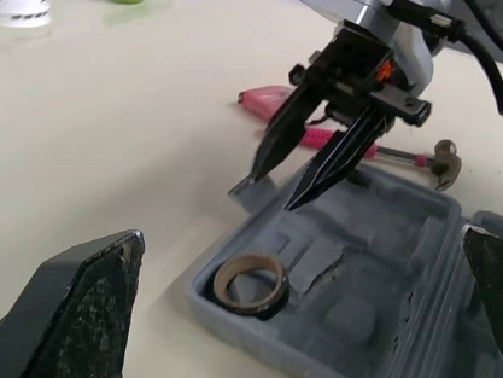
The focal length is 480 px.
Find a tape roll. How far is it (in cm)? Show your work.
Pixel: (247, 262)
Edge pixels: (214, 285), (287, 285)
Span in the image = 287 − 214 = 73 px
Physical span ≈ 4.0 cm
Distance = focal length × physical span ÷ span in the image = 480 × 4.0 ÷ 73 = 26.3 cm
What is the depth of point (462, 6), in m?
0.273
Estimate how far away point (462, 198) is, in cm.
38.7
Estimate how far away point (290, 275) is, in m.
0.274
